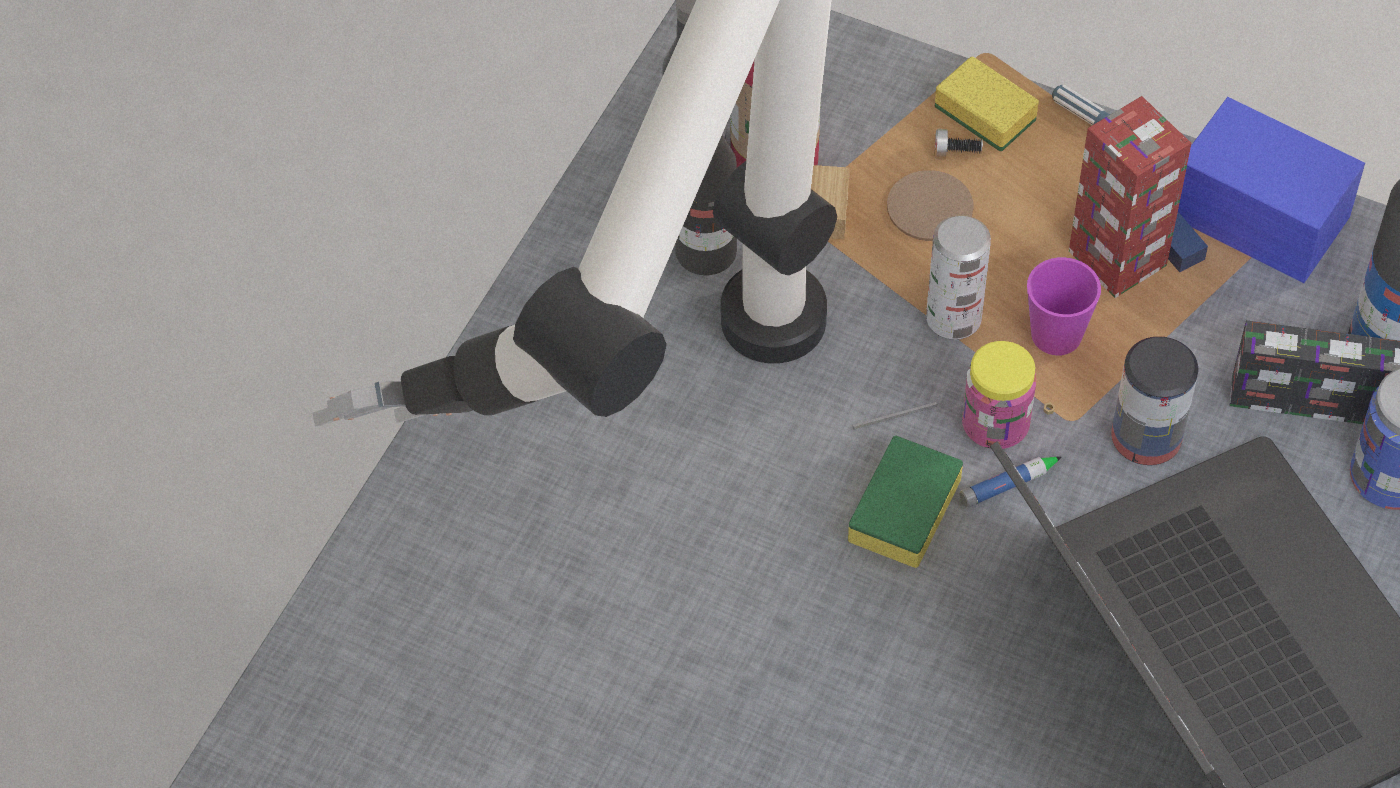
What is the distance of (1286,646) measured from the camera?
8.337 ft

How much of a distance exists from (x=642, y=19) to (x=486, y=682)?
1.45 metres

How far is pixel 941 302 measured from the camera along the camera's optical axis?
8.853 feet

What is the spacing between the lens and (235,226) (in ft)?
11.83

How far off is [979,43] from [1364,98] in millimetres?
499

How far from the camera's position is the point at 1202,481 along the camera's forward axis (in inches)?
103.90

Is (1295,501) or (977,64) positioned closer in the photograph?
(1295,501)

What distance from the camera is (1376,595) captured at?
257.0cm

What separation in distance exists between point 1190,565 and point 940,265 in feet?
1.17

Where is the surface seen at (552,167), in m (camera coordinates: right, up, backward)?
(-0.187, 0.288, -3.650)

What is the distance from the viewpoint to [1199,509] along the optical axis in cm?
262.1

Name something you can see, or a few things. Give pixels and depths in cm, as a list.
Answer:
- laptop (1245, 621): 255.6 cm
- marker (1004, 482): 263.7 cm

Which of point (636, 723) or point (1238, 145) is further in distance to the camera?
point (1238, 145)

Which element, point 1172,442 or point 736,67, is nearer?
point 736,67

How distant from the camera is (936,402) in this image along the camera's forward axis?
270.1 centimetres

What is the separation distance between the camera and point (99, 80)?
3.74 meters

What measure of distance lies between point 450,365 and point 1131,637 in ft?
2.37

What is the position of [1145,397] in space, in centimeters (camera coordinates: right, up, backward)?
(39.9, -0.3, -257.2)
